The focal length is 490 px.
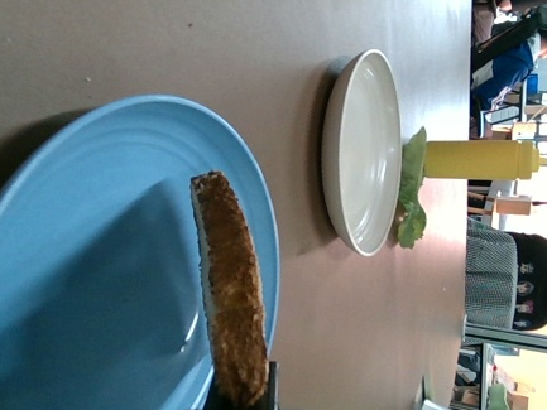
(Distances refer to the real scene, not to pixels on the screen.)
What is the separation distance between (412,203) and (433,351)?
0.505 meters

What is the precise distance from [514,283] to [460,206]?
1.006 meters

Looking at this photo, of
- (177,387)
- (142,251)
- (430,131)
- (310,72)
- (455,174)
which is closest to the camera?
(142,251)

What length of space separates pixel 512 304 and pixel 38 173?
2260 mm

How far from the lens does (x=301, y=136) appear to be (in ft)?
1.320

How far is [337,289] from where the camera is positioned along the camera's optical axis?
1.635ft

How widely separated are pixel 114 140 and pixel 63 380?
10.2cm

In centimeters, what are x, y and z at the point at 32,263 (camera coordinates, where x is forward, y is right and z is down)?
(18.2, -9.0, 2.2)

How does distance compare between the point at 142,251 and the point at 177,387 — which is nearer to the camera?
the point at 142,251

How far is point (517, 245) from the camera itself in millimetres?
2180

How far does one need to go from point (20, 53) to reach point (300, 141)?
0.809 ft

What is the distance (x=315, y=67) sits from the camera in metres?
0.421

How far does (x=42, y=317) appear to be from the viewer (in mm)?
188

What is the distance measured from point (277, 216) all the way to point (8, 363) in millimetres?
226

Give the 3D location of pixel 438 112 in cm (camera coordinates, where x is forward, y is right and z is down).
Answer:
(94.9, 32.2, -18.0)

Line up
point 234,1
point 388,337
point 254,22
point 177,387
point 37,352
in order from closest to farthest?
1. point 37,352
2. point 177,387
3. point 234,1
4. point 254,22
5. point 388,337

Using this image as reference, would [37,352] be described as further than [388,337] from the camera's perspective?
No

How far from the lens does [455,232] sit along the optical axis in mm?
1237

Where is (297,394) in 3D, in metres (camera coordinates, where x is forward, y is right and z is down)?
(0.424, 0.021, 0.165)

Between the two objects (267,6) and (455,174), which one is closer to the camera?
(267,6)

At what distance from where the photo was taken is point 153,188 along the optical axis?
24.1 centimetres

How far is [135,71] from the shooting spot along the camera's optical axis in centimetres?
23.5

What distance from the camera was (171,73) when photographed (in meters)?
0.259
